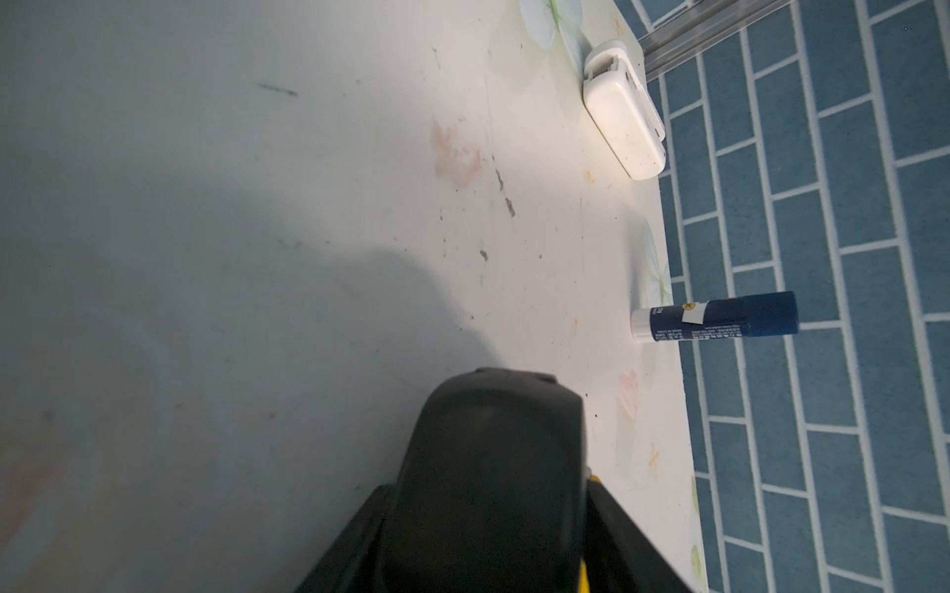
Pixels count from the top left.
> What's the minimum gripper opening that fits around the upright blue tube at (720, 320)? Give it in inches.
~1.0 in
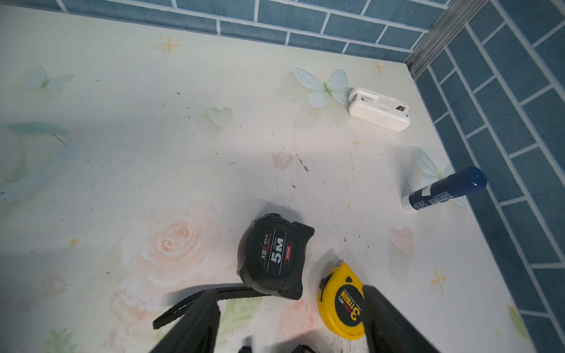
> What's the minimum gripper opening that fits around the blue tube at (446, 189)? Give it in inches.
~1.0 in
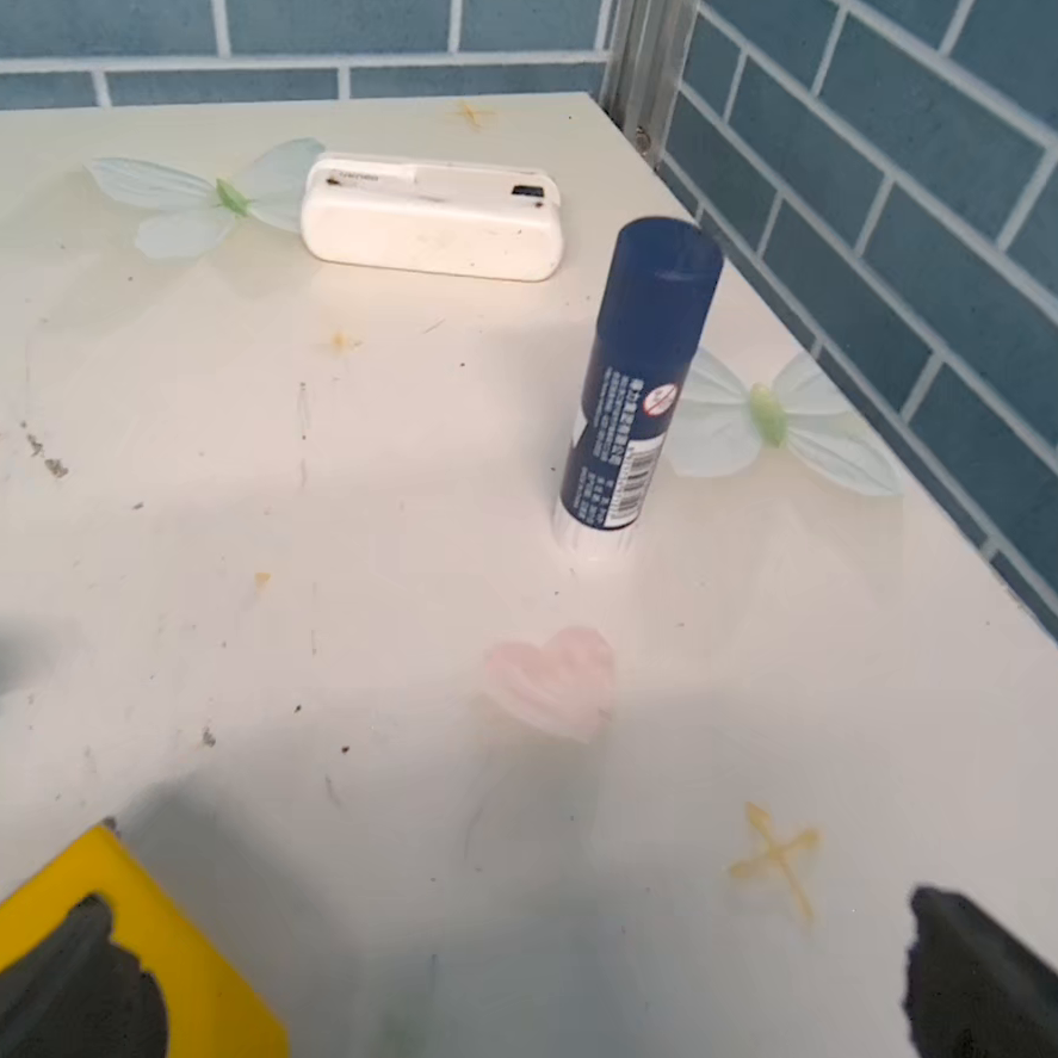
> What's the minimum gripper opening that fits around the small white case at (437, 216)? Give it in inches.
~1.7 in
